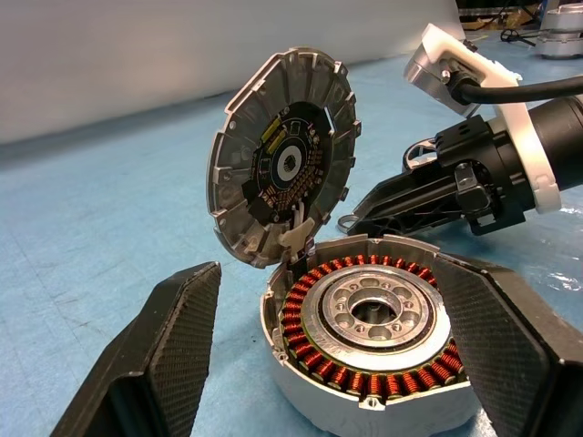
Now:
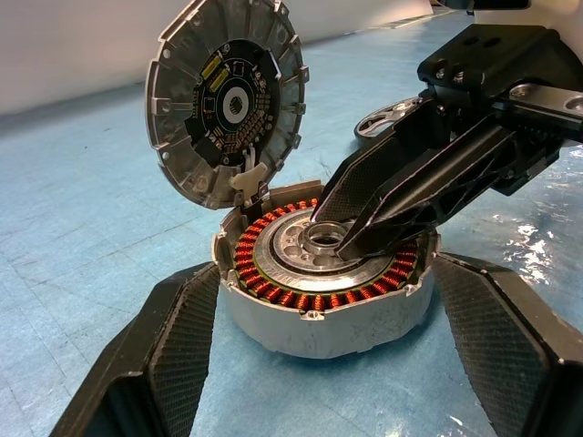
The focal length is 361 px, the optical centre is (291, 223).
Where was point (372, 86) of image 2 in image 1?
[408, 117]
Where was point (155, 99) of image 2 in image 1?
[217, 169]
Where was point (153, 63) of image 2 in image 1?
[218, 133]
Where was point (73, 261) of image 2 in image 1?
[113, 302]
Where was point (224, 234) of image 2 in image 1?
[271, 293]
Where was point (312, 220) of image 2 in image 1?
[361, 284]
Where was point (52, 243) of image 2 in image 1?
[92, 279]
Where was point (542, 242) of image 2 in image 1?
out of view
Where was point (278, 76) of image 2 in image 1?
[331, 132]
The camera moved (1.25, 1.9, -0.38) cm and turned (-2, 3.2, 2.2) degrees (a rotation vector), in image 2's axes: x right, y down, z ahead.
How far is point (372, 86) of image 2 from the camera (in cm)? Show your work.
In image 1: (408, 117)
Lens distortion: small
Without the rotation = (408, 117) rotated by (2, -3.2, -2.2) degrees = (383, 101)
Disparity in y = 101 - 86 = 15 px
Pixels from centre = 101 - 223 = -122 px
Depth = (focal length × move down - pixels from centre × move ahead) / disparity = (361 × 1.9 - (-122) × (-0.38)) / 15 = (685.9 - 46.36) / 15 = 639.54 / 15 = 42.6 cm
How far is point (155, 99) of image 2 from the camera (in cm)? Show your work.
In image 1: (217, 169)
Lens distortion: small
Without the rotation = (217, 169) rotated by (2, -3.2, -2.2) degrees = (193, 159)
Disparity in y = 159 - 99 = 60 px
Pixels from centre = 159 - 223 = -64 px
Depth = (focal length × move down - pixels from centre × move ahead) / disparity = (361 × 1.9 - (-64) × (-0.38)) / 60 = (685.9 - 24.32) / 60 = 661.58 / 60 = 11.0 cm
